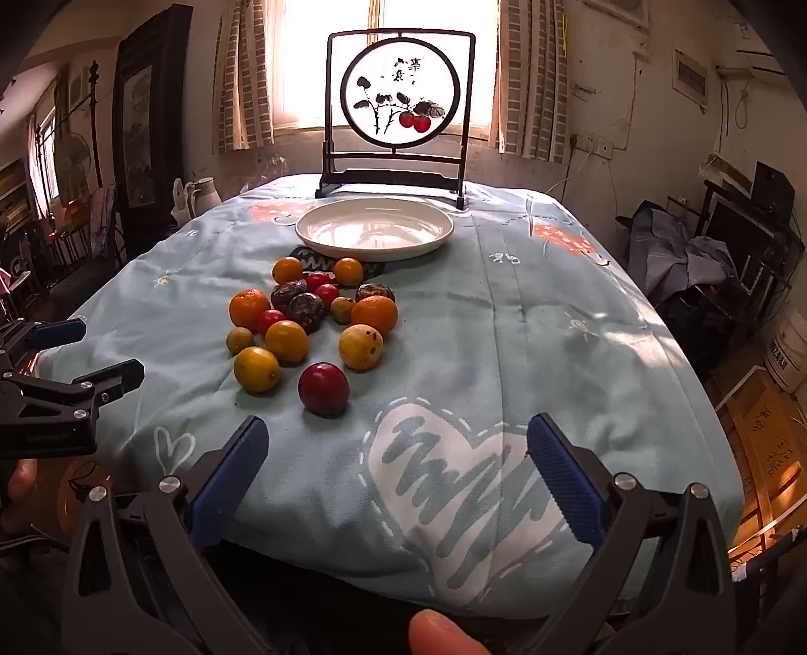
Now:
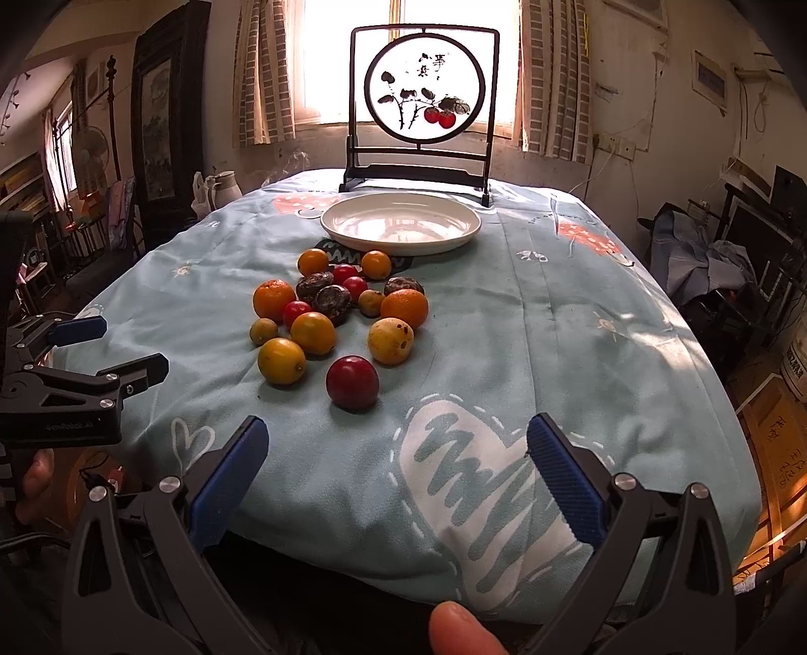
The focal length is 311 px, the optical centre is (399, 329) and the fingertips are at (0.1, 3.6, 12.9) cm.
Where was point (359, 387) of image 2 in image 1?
[330, 393]
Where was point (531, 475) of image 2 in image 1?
[498, 475]
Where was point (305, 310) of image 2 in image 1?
[279, 319]
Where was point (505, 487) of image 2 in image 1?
[472, 487]
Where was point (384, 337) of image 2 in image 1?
[354, 344]
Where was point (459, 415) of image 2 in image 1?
[426, 418]
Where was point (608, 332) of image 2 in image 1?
[579, 332]
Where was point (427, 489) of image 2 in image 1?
[395, 490]
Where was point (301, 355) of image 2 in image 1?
[275, 363]
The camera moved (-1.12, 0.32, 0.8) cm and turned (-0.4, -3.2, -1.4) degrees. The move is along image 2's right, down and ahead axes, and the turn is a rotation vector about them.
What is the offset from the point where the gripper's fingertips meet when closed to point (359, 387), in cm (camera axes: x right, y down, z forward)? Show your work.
Match in image 1: (330, 393)
Lens distortion: too large to triangulate
Depth: about 21.3 cm
Right of the camera = (x - centre x) * depth / focal length = (359 - 399) * 21.3 / 311 = -2.7 cm
Down from the camera = (y - centre y) * depth / focal length = (387 - 329) * 21.3 / 311 = 4.0 cm
Offset = (right, down, depth) - fingertips = (-2.7, 4.0, 21.3) - (0.1, 3.6, 12.9) = (-2.8, 0.4, 8.4) cm
Is that point where the fingertips would close? no
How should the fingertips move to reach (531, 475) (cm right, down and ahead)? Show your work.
Match in image 1: (498, 475)
Lens distortion: too large to triangulate
Depth: about 16.5 cm
Right of the camera: about 8.2 cm
Down from the camera: about 9.1 cm
Offset = (right, down, depth) - fingertips = (8.2, 9.1, 16.5) - (0.1, 3.6, 12.9) = (8.1, 5.5, 3.6) cm
Is that point where the fingertips would close? no
